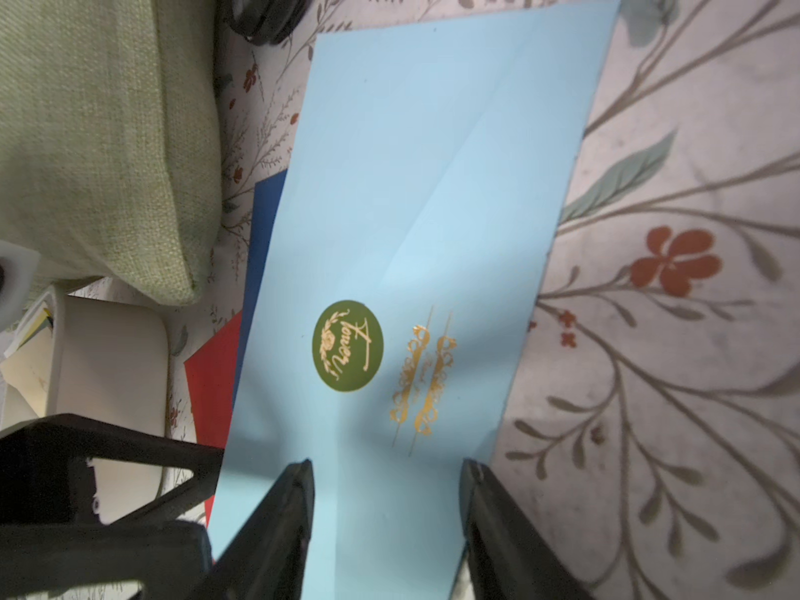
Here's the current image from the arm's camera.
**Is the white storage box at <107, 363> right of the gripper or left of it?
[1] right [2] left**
[2] left

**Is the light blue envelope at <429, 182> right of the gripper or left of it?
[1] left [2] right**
[2] right

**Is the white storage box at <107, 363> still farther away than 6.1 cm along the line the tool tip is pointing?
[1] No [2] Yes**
[2] Yes

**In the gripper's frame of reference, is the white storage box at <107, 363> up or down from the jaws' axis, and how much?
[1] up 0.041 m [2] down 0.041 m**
[2] down 0.041 m

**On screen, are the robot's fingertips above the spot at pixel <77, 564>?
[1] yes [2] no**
[1] yes

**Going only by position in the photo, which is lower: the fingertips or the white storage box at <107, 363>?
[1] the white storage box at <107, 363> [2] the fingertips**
[2] the fingertips

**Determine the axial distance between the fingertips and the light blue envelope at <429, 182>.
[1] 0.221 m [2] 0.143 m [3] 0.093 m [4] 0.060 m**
[4] 0.060 m

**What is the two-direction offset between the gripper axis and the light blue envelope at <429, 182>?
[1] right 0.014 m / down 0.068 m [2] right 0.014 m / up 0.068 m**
[2] right 0.014 m / up 0.068 m

